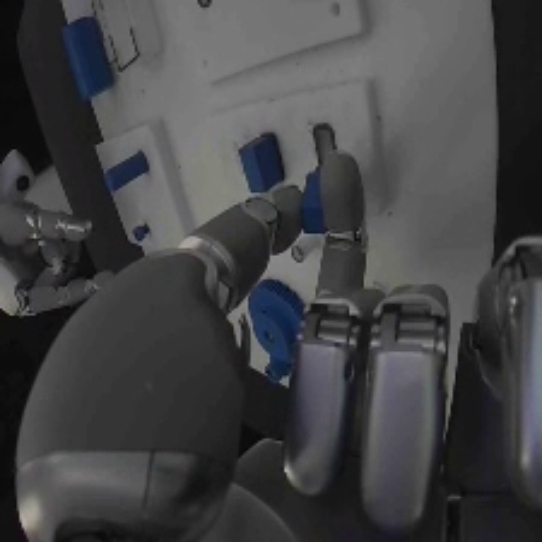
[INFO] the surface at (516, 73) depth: 9.1 centimetres
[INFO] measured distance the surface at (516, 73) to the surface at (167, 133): 23.8 centimetres
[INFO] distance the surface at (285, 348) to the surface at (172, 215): 13.6 centimetres
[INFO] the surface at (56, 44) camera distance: 34.9 centimetres
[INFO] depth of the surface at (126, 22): 18.9 centimetres
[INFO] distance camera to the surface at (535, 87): 8.8 centimetres
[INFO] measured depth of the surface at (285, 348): 23.4 centimetres
